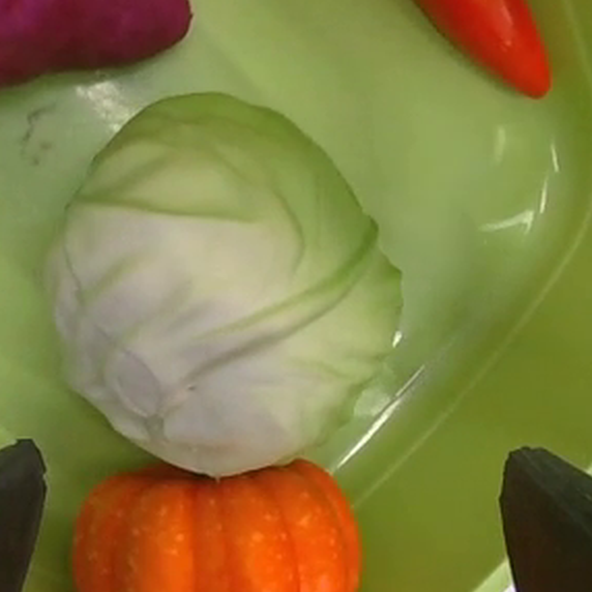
The cabbage at (x=224, y=284): how wide?
That'd be about 8 centimeters.

